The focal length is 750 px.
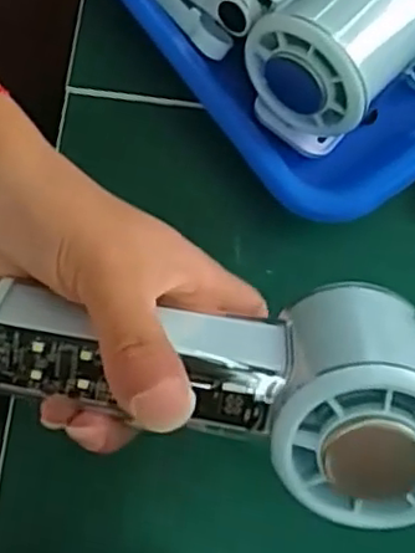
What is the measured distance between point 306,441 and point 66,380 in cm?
7.8

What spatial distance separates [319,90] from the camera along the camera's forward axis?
301mm

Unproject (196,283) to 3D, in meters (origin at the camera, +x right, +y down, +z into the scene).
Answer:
(-0.004, 0.002, 0.264)

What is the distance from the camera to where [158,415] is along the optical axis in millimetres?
219

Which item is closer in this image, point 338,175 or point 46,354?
point 46,354

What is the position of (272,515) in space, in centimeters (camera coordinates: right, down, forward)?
(3.8, 14.5, 49.9)

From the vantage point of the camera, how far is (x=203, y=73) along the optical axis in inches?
12.54

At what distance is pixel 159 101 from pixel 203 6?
0.048m

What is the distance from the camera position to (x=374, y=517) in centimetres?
24.8

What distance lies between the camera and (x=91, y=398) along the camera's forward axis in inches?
9.95

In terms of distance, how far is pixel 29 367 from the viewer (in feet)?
0.817

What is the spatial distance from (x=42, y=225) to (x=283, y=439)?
3.90 inches

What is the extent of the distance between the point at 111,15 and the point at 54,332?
16.7 centimetres

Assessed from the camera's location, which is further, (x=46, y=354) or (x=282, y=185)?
(x=282, y=185)

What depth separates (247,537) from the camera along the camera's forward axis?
19.56 inches

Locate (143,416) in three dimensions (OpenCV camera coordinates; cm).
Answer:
(-1.9, 3.9, 21.9)

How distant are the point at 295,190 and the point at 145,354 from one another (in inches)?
4.70

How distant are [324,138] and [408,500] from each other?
0.151 metres

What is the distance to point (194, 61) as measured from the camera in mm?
319

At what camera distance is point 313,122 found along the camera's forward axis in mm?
317
